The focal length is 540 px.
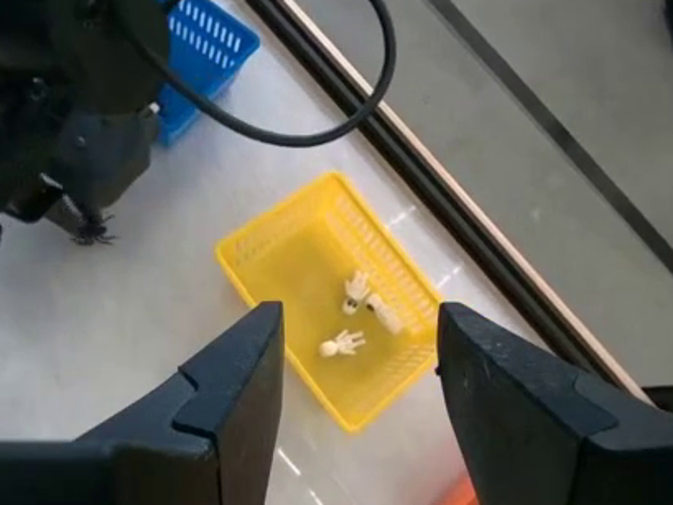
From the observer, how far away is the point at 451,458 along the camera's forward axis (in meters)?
0.408

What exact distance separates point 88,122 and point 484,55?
66.38 inches

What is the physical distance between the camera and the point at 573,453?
63mm

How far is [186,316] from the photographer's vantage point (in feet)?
1.272

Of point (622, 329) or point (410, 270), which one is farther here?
point (622, 329)

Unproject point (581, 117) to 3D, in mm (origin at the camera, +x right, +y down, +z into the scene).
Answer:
(810, -447, 1774)

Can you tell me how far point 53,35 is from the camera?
0.205 m

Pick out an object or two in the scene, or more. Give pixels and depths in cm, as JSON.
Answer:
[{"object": "yellow basket", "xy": [324, 262], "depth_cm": 42.5}]

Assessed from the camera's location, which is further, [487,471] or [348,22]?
[348,22]

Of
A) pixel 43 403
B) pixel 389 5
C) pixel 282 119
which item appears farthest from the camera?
pixel 389 5

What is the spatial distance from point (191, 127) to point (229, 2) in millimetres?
138

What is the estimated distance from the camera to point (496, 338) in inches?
3.50

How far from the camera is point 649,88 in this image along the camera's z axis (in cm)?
191.0

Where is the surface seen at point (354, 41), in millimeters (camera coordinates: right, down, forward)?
(53, -638, 1606)

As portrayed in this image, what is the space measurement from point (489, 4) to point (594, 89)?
0.466 metres

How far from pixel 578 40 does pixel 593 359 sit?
1.782m

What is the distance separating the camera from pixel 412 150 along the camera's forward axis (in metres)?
0.468

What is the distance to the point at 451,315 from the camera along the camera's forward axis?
101 millimetres
